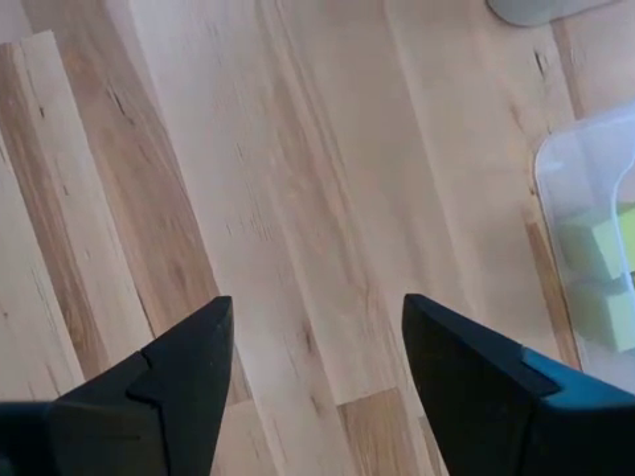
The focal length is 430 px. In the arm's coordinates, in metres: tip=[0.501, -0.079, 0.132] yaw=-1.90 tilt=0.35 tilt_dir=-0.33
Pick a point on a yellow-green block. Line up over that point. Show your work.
Yellow-green block: pixel (586, 230)
Where the gripper would land: (301, 269)
Error right in the picture ≈ 0.145 m
Error up in the picture ≈ 0.022 m
Picture right, in the arm's axes = (cos(yaw), sin(yaw)) = (cos(-1.90), sin(-1.90)) = (-0.323, -0.946)
Picture up, in the arm's axes = (-sin(yaw), cos(yaw)) = (0.946, -0.323)
Move = error right × picture right + error up × picture up = 0.145 × (-0.323, -0.946) + 0.022 × (0.946, -0.323) = (-0.026, -0.144) m
Target = tip + move = (0.501, -0.079) + (-0.026, -0.144) = (0.475, -0.223) m
Distance to move = √((-0.026)² + (-0.144)²) = 0.146 m
Lined up before the move (within 0.02 m)? 0.146 ≥ 0.02, so no
